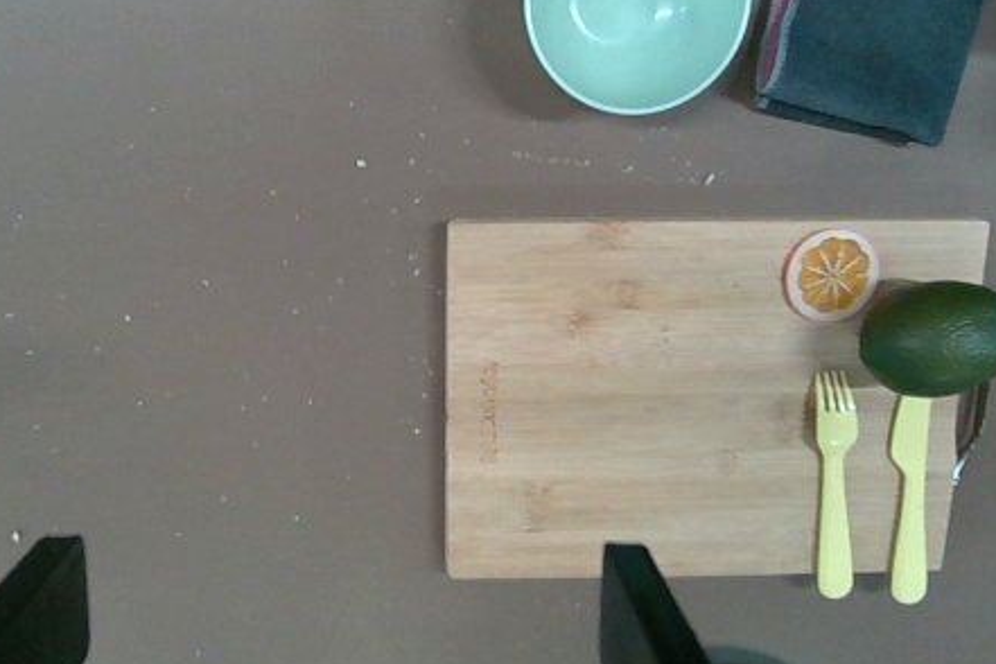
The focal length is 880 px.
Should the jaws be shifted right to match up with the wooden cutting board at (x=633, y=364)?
Yes.
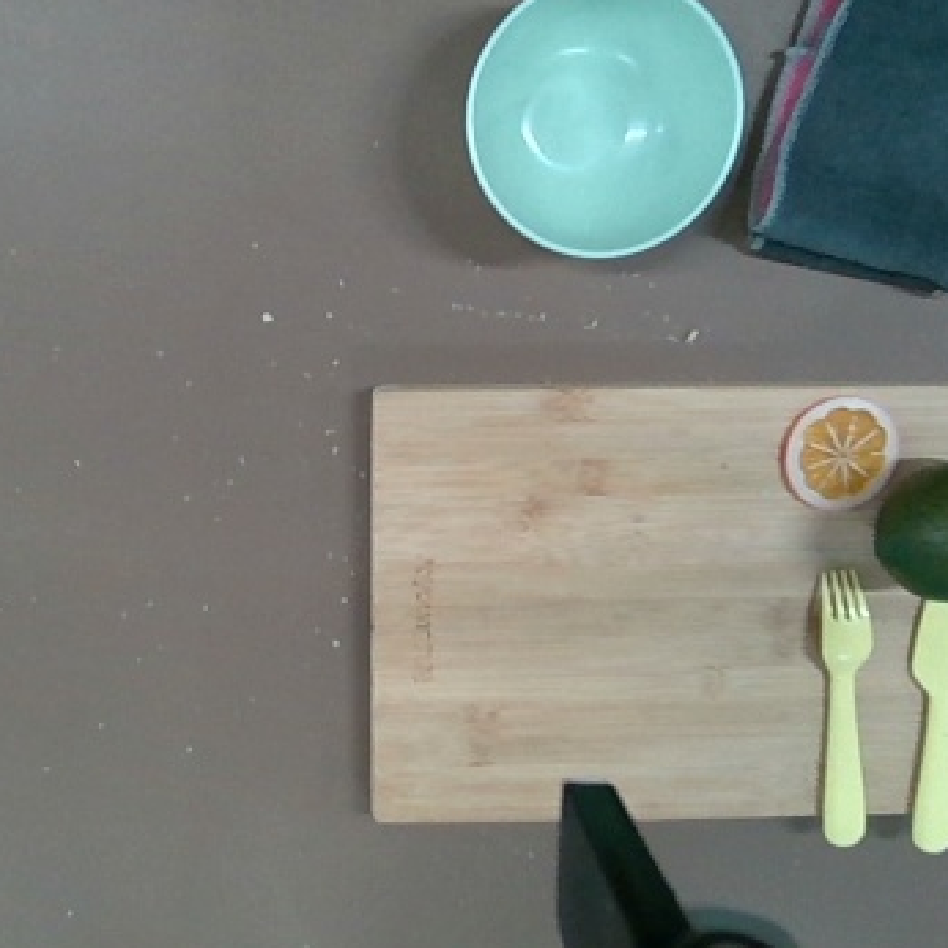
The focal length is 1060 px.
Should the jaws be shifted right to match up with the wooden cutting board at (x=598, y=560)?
Yes.
